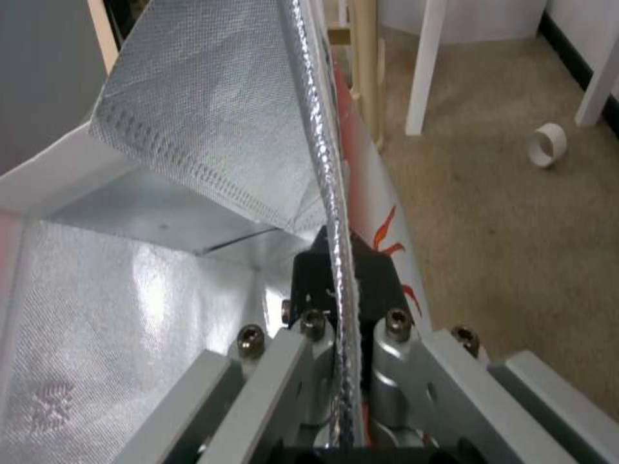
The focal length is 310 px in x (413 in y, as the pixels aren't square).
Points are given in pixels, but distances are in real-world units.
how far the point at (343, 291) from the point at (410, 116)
Just about 95.2 cm.
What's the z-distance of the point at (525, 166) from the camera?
About 86.6 cm from the camera.
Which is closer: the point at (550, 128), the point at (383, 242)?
Should be the point at (383, 242).
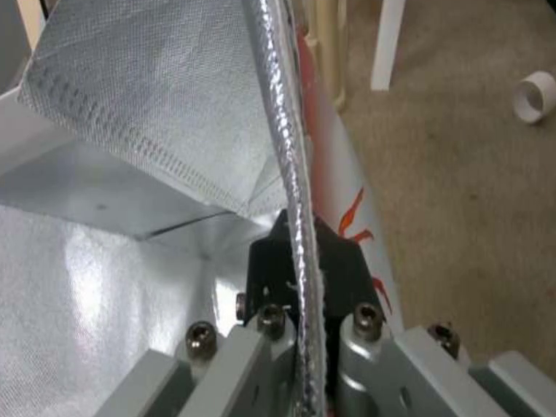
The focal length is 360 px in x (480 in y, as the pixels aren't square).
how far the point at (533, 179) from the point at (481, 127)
Just about 14.9 cm.
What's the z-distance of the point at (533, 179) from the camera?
About 76.8 cm from the camera.
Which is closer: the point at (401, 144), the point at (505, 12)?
Should be the point at (401, 144).
